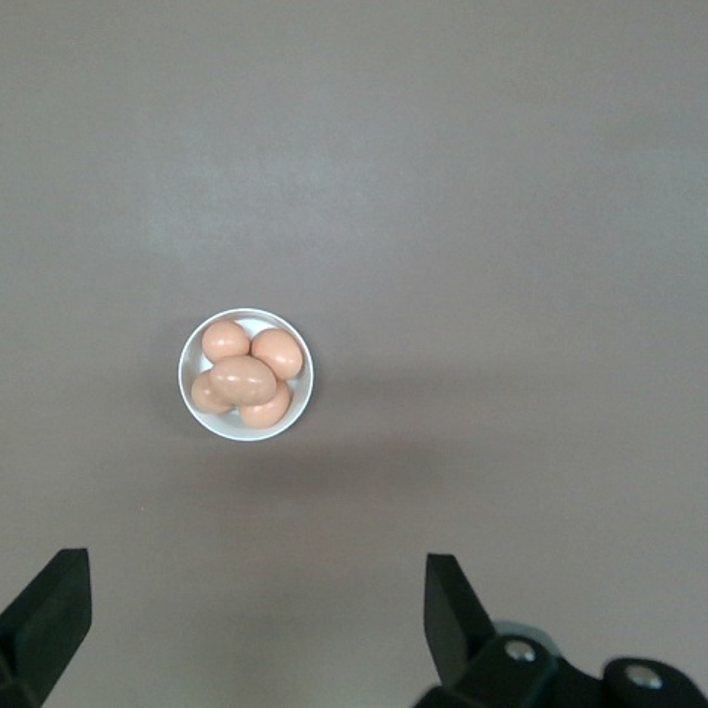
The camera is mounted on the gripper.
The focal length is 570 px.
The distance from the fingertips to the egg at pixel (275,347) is 34.8 cm.
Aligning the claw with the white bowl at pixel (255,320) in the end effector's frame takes 2.7 cm left and 5.0 cm up.
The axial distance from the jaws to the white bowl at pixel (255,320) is 37.6 cm.
